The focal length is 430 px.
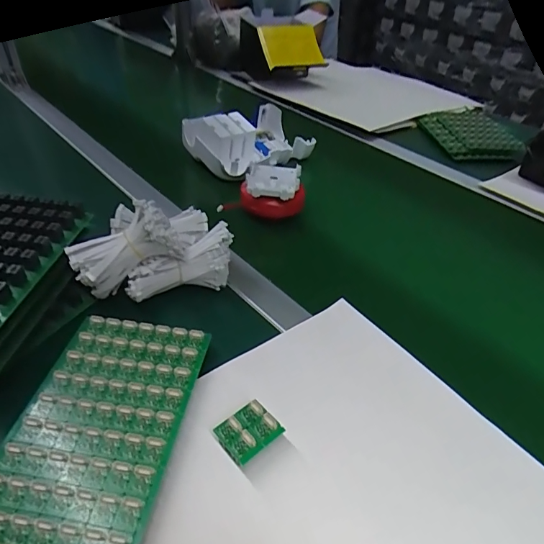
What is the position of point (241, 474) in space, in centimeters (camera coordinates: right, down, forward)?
(-2.2, 14.9, 31.9)

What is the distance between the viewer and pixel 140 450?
313 mm

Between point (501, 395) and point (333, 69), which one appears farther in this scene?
point (333, 69)

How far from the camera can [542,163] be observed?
27.43 inches

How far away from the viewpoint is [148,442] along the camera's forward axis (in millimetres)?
318

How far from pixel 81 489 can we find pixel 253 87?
92.3cm

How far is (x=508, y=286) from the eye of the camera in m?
0.947

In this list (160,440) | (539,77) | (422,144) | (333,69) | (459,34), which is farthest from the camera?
(459,34)

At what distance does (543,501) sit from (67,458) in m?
0.349

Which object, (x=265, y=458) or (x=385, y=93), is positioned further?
(x=385, y=93)

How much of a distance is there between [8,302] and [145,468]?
176mm

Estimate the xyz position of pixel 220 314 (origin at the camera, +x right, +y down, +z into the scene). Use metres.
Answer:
(-0.056, 0.047, 0.473)

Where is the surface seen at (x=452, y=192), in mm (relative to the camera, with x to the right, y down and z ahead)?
(338, -148, 810)

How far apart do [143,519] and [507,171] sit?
0.756 m

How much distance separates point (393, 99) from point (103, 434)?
1.174m

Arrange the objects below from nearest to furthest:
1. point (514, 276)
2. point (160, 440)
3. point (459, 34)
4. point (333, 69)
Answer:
1. point (160, 440)
2. point (514, 276)
3. point (333, 69)
4. point (459, 34)

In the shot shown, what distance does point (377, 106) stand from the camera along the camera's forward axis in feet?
3.962

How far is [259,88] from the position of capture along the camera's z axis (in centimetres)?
100.4

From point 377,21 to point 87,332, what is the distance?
2165mm

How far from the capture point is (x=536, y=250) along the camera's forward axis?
89.2cm

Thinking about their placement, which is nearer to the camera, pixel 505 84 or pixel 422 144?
pixel 422 144

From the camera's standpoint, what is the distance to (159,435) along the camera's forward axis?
1.057 feet

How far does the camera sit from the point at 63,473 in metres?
0.300
